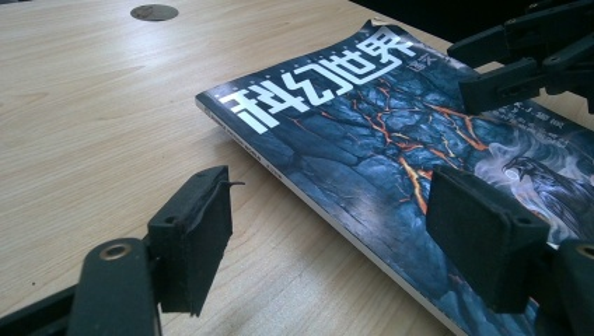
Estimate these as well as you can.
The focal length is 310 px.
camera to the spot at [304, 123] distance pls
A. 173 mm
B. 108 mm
A
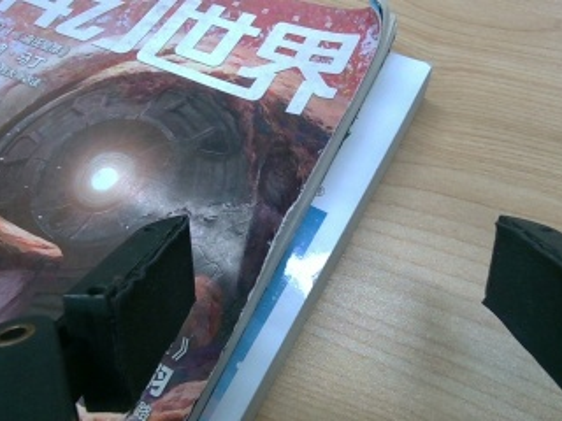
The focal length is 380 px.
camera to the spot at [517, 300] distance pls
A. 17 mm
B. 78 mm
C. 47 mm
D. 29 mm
B
